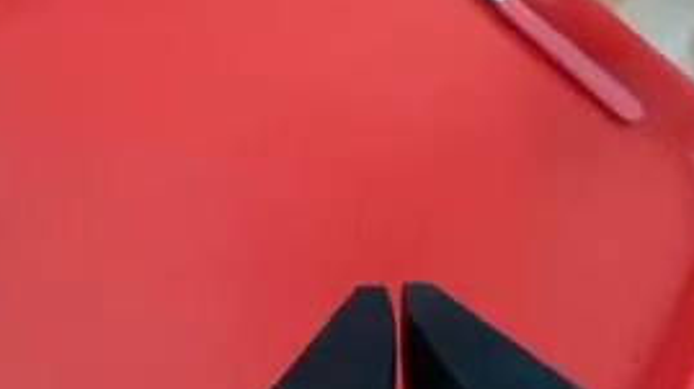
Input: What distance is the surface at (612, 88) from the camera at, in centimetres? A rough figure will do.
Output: 45 centimetres
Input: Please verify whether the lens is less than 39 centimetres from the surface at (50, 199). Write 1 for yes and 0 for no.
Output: 1
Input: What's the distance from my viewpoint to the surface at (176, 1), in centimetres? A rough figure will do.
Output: 37 centimetres
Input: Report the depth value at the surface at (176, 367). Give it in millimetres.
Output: 292 millimetres
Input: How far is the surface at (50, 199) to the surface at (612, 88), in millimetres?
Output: 298 millimetres
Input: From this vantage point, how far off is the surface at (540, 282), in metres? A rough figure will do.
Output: 0.38 metres
